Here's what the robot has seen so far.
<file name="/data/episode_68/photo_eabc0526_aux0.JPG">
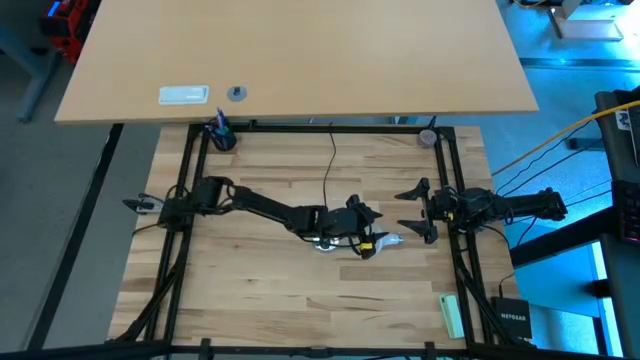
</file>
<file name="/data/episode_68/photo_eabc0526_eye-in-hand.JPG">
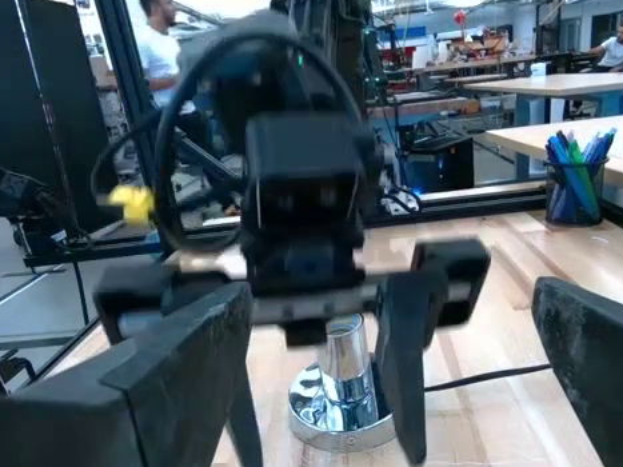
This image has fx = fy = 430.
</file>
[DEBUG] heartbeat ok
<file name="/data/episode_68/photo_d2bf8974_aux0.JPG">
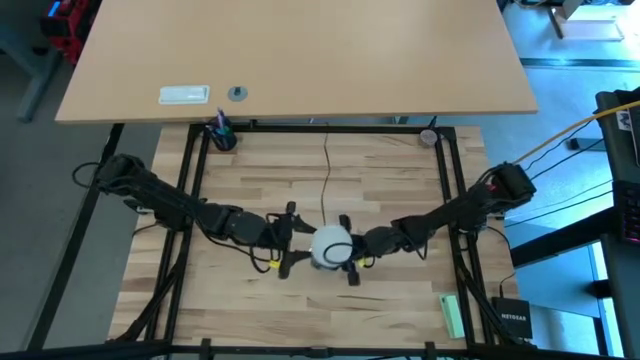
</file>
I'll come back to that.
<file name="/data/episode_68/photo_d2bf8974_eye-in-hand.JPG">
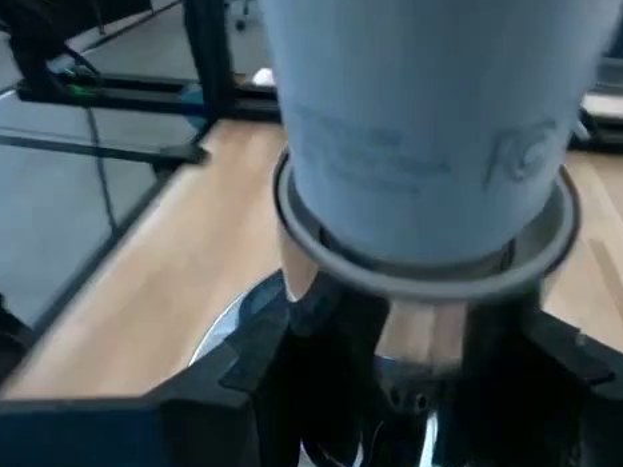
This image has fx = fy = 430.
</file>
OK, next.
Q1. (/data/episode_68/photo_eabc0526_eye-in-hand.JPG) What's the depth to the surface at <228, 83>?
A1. 21.9 centimeters

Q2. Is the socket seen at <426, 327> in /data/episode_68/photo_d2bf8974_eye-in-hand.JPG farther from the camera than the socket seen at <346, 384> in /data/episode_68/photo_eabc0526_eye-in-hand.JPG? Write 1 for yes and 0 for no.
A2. 0

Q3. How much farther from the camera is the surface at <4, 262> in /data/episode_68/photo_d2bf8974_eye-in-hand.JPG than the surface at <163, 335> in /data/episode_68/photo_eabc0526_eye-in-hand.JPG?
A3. 135.8 centimeters

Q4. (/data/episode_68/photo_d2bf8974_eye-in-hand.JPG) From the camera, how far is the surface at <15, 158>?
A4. 192.2 centimeters

